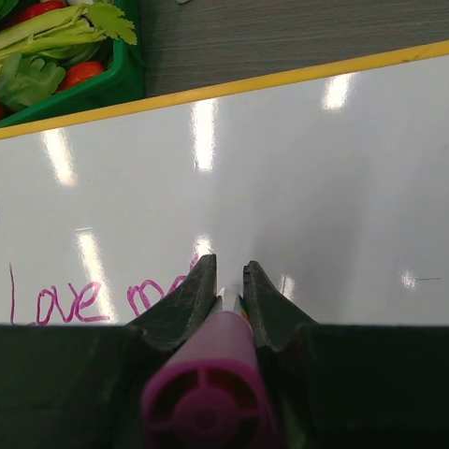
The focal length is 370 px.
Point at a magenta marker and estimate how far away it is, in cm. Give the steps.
Location: (204, 401)
Edges: (141, 402), (258, 367)
Size in the image = √((258 - 141)² + (402 - 367)²) = 122 px
Actual size ≈ 1.7 cm
Depth = focal length · actual size / size in the image = 370 · 1.7 / 122 = 5.2 cm
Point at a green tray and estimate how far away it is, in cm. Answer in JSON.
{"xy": [119, 84], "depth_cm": 39.1}
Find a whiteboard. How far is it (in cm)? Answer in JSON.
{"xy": [377, 187], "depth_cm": 17.7}
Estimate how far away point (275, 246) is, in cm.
19.4
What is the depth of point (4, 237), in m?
0.225
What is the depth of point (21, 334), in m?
0.034
